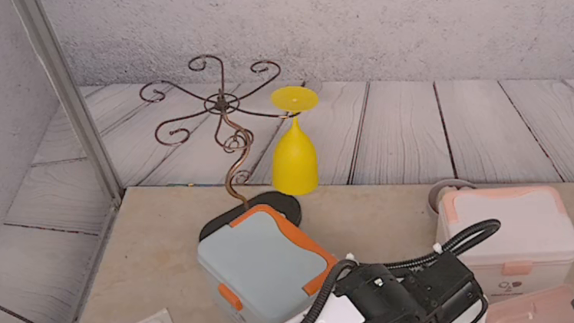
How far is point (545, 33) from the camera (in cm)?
101.0
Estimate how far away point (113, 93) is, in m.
1.089
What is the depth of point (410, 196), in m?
1.232
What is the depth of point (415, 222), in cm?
117.3
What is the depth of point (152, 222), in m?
1.199
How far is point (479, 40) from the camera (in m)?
1.016
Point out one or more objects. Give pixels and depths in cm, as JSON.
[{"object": "yellow plastic wine glass", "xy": [296, 168], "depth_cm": 98.3}, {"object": "brown wire glass rack", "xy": [223, 104], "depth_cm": 92.4}, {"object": "grey round object behind box", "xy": [435, 187], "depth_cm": 114.6}]
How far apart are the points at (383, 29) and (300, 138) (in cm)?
24.4
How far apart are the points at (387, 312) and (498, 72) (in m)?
0.694
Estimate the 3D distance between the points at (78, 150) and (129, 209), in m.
0.154
